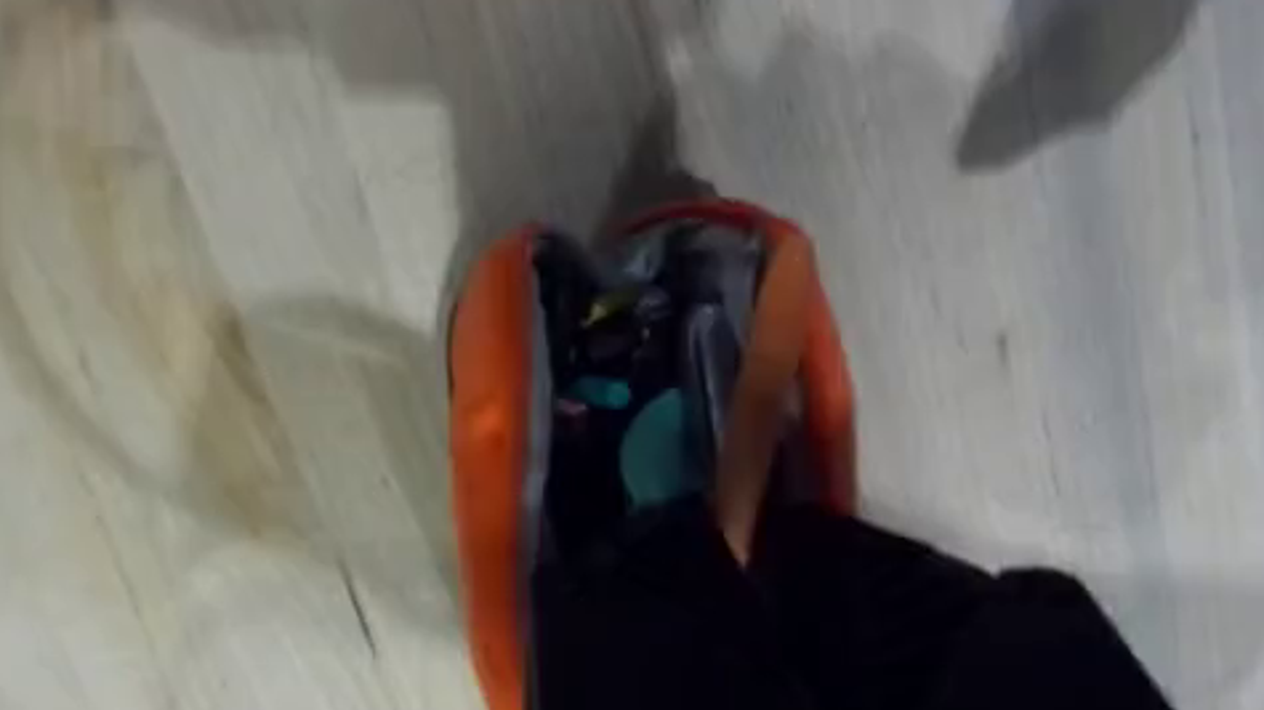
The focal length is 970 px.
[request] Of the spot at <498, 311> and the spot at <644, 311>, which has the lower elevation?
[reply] the spot at <644, 311>
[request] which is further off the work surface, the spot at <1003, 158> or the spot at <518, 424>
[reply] the spot at <518, 424>
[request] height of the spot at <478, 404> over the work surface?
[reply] approx. 0.088 m
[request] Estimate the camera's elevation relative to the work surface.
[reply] approx. 0.281 m
